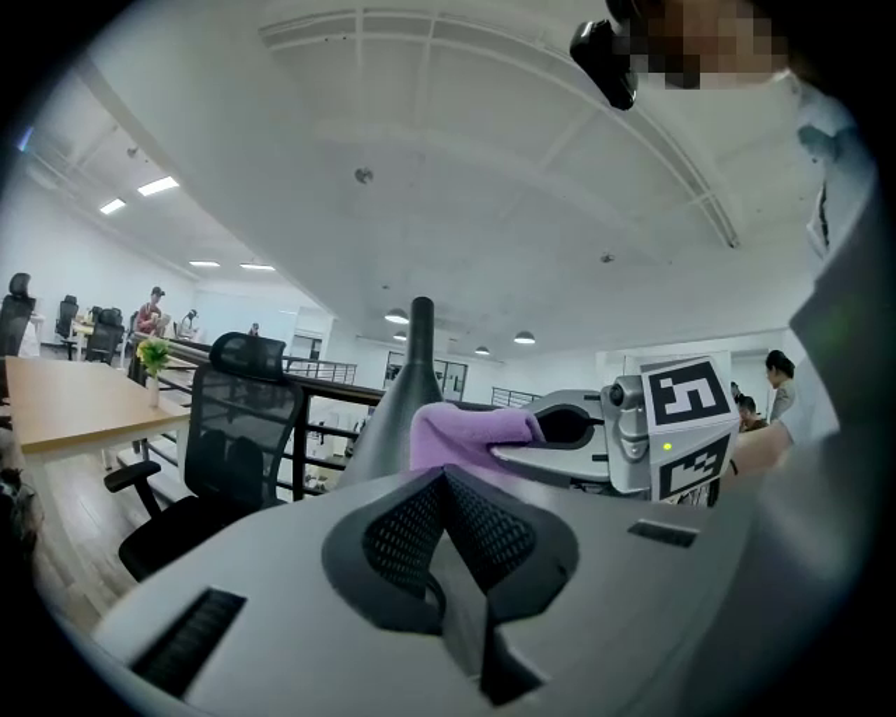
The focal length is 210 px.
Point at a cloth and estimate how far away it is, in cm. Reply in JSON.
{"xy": [445, 434], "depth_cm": 18.8}
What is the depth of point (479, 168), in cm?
191.9
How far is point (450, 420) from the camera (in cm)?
19.2
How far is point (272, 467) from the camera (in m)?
0.583
